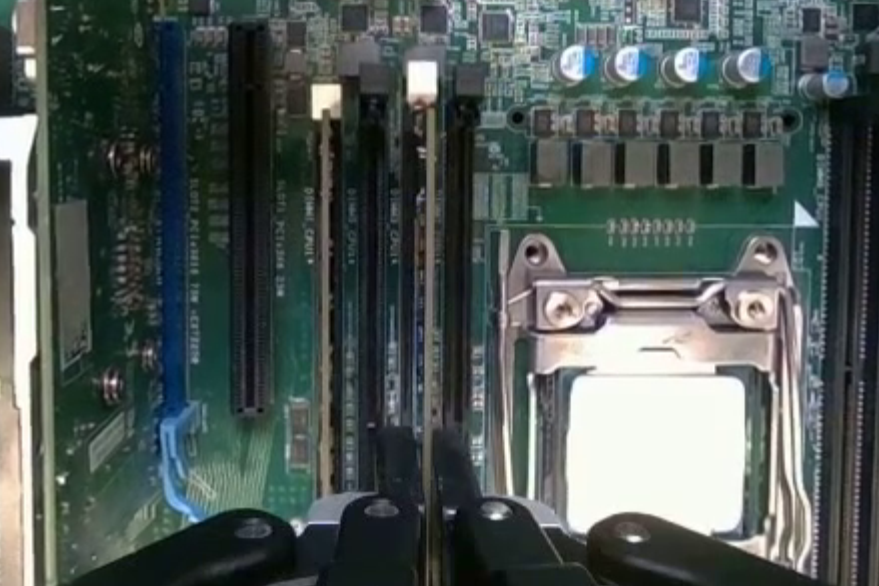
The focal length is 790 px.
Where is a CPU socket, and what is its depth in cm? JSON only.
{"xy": [663, 377], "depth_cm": 18.6}
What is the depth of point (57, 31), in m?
0.12
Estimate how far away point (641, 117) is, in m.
0.19
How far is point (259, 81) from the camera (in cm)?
18.2
